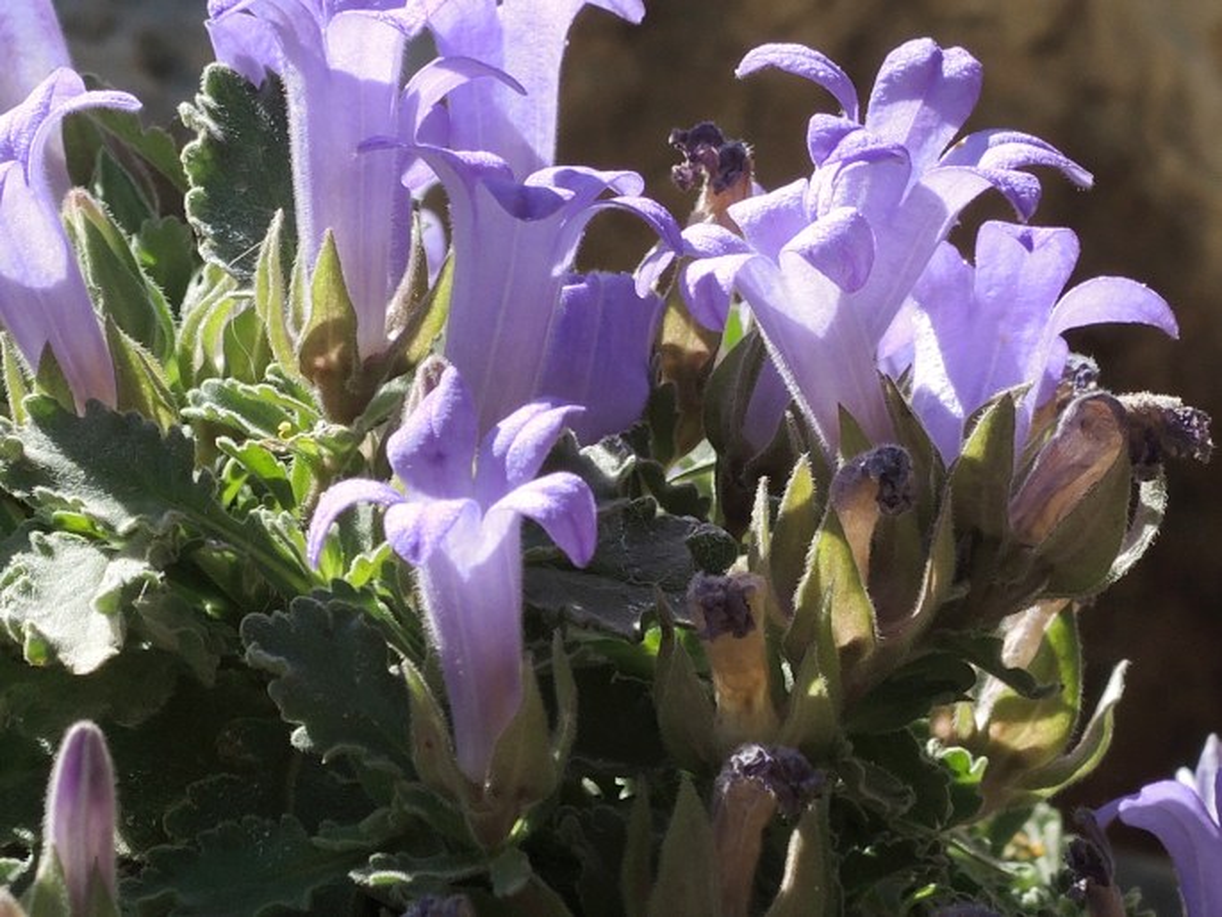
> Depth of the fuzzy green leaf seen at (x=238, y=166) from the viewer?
The depth is 20.9 cm.
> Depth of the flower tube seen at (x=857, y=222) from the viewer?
The depth is 17.4 cm.
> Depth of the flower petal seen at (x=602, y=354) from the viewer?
The depth is 19.4 cm.
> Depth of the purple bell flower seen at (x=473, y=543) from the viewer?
The depth is 16.9 cm.
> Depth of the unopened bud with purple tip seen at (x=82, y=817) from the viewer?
The depth is 16.3 cm.
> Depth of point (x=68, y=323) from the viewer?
The depth is 18.8 cm.
